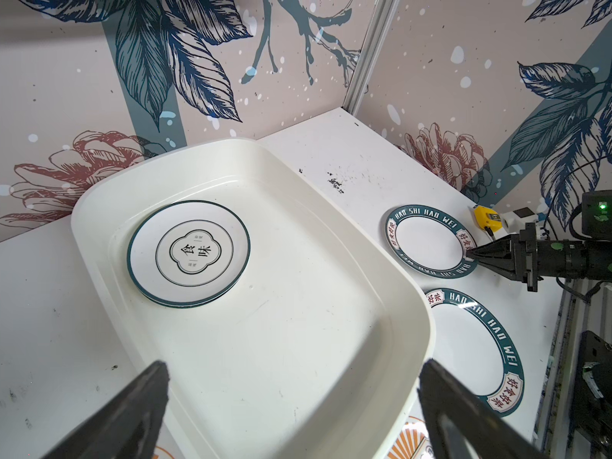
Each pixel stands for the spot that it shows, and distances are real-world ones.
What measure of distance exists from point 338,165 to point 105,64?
481 millimetres

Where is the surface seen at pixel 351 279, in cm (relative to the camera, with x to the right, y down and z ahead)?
(7.6, 8.0, 44.9)

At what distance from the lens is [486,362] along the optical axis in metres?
0.44

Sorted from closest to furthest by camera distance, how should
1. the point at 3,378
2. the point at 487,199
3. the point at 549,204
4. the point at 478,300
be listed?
the point at 3,378, the point at 478,300, the point at 549,204, the point at 487,199

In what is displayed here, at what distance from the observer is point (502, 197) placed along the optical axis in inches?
27.78

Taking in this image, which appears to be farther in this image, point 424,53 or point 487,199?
point 487,199

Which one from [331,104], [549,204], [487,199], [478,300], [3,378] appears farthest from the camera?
[331,104]

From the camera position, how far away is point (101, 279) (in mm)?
277

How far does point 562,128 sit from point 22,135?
0.95m

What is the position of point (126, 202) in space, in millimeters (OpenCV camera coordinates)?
(-281, -40, 386)

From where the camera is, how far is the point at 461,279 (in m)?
0.53

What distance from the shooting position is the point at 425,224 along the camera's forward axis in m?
0.60

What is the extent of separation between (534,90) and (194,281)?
75.5 cm

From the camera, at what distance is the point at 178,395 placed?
0.30m

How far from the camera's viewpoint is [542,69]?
0.54 meters

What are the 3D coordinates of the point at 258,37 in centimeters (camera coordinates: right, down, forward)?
(-9.4, -35.5, 49.7)

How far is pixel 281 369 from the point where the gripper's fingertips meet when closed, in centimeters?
28.5

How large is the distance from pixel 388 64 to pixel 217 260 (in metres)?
0.70

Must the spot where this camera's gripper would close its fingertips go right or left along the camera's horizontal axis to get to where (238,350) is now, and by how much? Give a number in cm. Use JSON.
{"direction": "left", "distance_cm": 8.8}

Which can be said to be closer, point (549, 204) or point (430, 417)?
point (430, 417)

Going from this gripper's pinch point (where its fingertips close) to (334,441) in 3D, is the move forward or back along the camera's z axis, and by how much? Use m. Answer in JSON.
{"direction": "forward", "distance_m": 0.214}

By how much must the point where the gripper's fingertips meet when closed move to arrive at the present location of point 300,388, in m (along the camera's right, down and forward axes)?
(-0.004, 0.146, 0.245)

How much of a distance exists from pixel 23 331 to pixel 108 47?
36.7 centimetres

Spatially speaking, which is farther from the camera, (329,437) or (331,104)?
(331,104)

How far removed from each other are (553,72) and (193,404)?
32.48 inches

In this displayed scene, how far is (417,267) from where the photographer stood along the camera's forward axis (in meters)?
0.52

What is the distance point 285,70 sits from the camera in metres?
0.60
